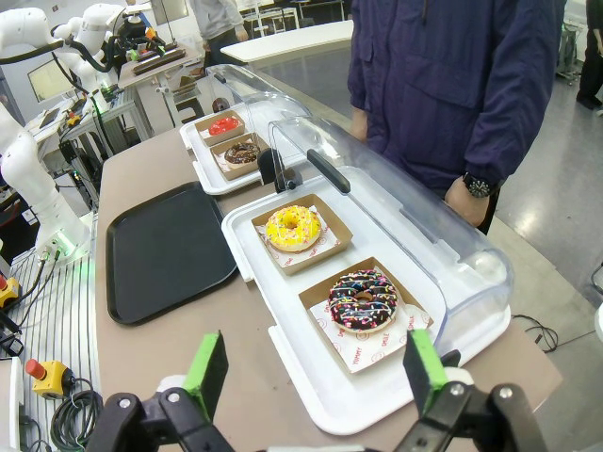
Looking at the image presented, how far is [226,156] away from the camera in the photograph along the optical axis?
866 millimetres

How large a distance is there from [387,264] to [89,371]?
2.333 ft

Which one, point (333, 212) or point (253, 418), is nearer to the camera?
point (253, 418)

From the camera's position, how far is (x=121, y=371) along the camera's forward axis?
486 millimetres

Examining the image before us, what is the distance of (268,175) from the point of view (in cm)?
69.8

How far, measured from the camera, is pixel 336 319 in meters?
0.436

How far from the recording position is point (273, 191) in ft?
2.419

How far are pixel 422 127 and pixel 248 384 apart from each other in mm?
526

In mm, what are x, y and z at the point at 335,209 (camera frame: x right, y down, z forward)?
(73, -50, 626)

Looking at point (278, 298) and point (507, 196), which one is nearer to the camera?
point (278, 298)

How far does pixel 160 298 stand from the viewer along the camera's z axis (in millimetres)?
590

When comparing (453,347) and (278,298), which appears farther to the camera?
(278,298)

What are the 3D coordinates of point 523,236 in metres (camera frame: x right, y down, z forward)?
(1.182, 0.000, 1.522)

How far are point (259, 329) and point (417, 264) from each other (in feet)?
0.816

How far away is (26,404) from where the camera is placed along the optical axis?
591mm

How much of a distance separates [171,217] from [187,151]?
1.070 feet

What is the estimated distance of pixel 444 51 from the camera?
480 mm

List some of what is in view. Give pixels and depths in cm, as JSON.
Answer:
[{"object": "tray", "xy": [165, 250], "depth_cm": 69.1}]
